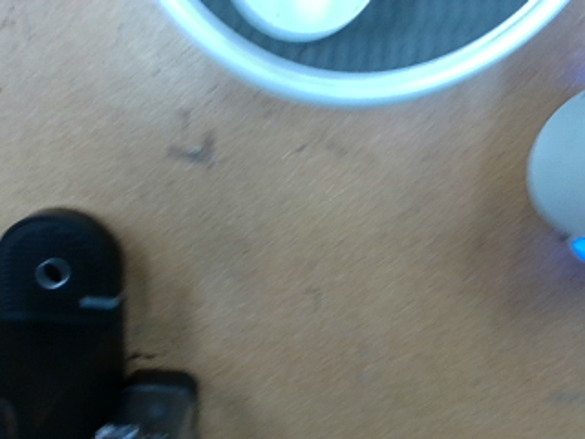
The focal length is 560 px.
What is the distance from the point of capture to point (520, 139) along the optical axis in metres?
0.526

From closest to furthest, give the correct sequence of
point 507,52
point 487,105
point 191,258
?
point 507,52 < point 487,105 < point 191,258

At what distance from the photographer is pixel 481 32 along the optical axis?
1.088 feet

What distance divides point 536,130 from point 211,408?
441mm

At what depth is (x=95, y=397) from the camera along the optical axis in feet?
1.700

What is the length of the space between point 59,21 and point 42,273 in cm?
23.6

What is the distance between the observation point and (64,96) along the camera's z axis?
1.723 ft

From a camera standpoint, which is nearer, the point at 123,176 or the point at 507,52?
the point at 507,52

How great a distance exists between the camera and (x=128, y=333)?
1.947ft

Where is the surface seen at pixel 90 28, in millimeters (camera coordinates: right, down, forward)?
(-191, -171, 508)

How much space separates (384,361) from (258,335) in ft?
0.449

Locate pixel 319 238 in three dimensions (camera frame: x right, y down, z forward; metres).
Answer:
(0.017, 0.020, 0.559)

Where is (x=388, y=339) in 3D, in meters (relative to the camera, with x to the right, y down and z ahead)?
(0.091, 0.127, 0.588)

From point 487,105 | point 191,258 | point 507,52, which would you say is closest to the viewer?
point 507,52

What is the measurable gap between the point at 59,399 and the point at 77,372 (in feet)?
0.126

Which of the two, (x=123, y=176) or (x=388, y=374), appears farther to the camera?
(x=388, y=374)

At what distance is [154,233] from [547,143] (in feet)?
1.255

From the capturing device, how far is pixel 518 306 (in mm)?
574

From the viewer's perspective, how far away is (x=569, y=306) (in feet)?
1.879

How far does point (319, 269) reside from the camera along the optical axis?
0.568 m

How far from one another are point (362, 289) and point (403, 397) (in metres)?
0.134

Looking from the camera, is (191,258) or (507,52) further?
(191,258)

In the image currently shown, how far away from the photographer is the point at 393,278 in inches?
22.37
